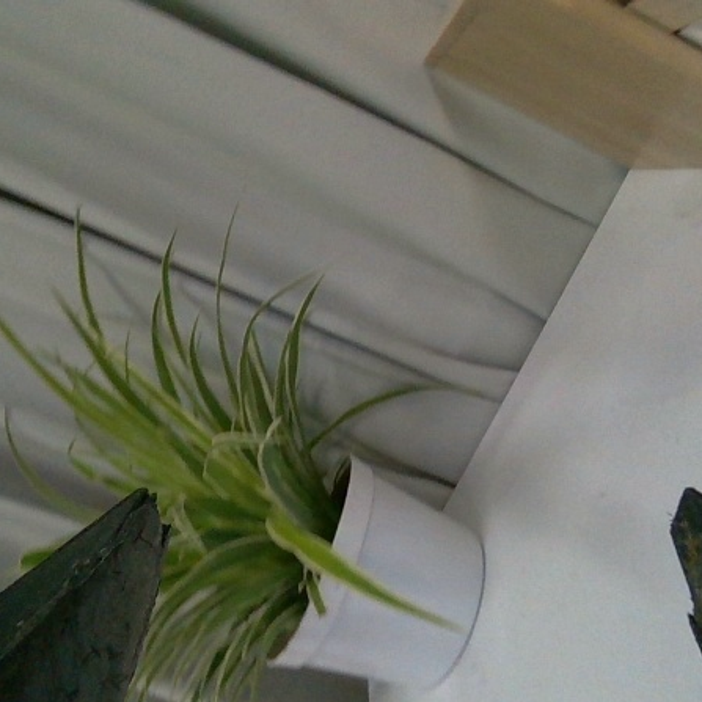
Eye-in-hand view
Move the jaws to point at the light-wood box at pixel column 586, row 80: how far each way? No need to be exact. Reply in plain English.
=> Shift it 13 centimeters right and 4 centimeters up.
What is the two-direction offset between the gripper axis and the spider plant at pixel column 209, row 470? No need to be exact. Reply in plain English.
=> It's 11 centimeters left and 21 centimeters down.
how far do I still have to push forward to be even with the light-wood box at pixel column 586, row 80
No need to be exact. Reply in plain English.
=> The light-wood box at pixel column 586, row 80: 33 centimeters.
